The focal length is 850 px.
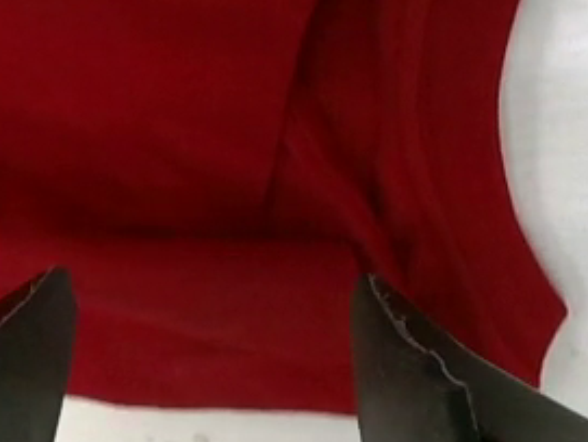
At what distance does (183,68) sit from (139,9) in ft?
0.060

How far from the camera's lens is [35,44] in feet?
0.719

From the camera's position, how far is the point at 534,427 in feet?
0.272

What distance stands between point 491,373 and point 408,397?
0.010 m

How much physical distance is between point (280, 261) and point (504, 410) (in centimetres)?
14.5

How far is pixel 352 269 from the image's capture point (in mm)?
234

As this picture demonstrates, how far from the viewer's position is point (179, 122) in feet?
0.740

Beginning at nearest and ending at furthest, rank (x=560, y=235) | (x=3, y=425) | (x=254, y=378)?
(x=3, y=425) → (x=560, y=235) → (x=254, y=378)

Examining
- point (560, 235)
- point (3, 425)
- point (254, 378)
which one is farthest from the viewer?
point (254, 378)

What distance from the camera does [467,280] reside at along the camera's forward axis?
0.236 meters

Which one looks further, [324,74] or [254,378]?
[254,378]

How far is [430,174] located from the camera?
21.9cm

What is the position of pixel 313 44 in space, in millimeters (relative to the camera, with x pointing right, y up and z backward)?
(5, 45, -213)

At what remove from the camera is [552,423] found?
0.278 feet

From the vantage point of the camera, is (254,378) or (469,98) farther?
(254,378)

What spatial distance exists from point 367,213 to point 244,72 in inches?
1.99

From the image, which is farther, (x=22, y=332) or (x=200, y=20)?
(x=200, y=20)

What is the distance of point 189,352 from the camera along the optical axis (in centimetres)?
27.1

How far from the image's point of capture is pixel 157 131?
0.228m

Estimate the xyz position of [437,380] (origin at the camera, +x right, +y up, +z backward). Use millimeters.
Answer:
(16, -18, -96)

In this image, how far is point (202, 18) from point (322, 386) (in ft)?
0.401

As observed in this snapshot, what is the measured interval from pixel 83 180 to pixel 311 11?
0.082 meters

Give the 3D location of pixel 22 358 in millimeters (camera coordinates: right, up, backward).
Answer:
(-36, -18, -112)
